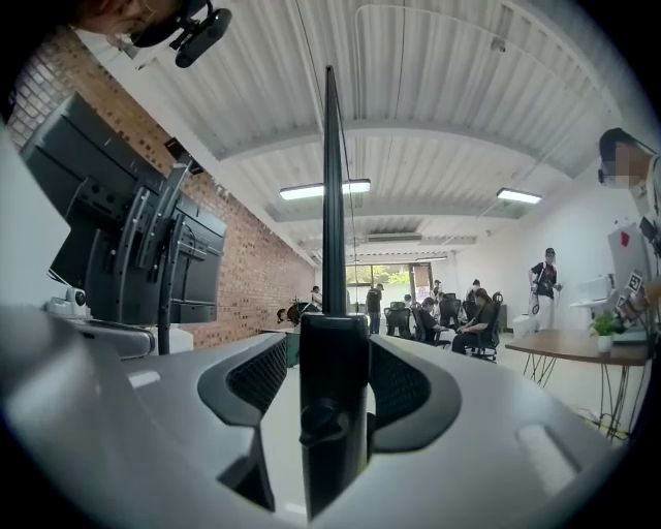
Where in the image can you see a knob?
[333,414]

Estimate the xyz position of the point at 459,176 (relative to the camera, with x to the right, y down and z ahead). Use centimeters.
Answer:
(182.6, -120.6, 167.4)

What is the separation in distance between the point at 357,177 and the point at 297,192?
0.870 meters

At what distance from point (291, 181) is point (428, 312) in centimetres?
271.0

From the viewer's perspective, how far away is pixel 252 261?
2061 millimetres

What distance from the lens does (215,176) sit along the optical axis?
4.355ft

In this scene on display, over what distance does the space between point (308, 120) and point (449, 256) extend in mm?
5103

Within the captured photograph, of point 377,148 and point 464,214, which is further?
point 464,214

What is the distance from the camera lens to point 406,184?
2.022 metres

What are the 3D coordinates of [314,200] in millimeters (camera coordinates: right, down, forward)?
(-268, -1004, 2495)

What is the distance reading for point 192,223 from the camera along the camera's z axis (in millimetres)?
664

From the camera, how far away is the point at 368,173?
1.880 m

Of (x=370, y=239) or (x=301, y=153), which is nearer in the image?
(x=301, y=153)

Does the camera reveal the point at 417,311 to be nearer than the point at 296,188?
No

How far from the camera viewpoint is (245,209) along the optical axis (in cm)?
189.2

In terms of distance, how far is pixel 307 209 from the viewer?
2.717m

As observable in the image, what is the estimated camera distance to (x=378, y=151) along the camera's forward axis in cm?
153.5

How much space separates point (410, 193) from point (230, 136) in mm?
2544
